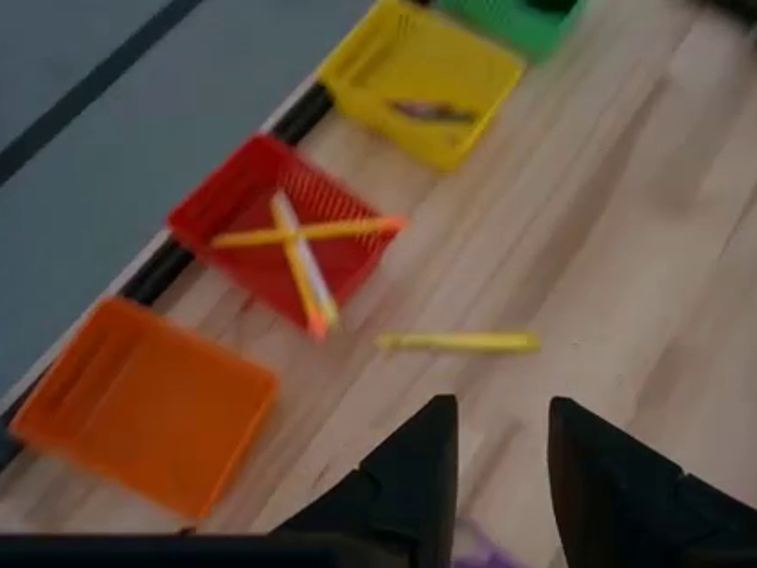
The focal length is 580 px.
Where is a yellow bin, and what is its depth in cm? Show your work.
Position in the image: (421, 79)
Edge pixels: (350, 36), (489, 119)
Apparent span = sqrt((489 - 350)^2 + (119 - 36)^2) = 162 px
Actual span ≈ 14.9 cm
Distance = focal length * actual span / apparent span = 580 * 14.9 / 162 = 53.3 cm
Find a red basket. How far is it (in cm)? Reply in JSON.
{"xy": [225, 207], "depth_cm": 49.2}
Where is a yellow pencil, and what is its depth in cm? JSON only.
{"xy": [389, 223], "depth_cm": 45.3}
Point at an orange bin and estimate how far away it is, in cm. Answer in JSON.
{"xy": [150, 401], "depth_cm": 45.8}
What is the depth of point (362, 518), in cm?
6.2
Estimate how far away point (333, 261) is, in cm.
50.3
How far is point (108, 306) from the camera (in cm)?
42.9
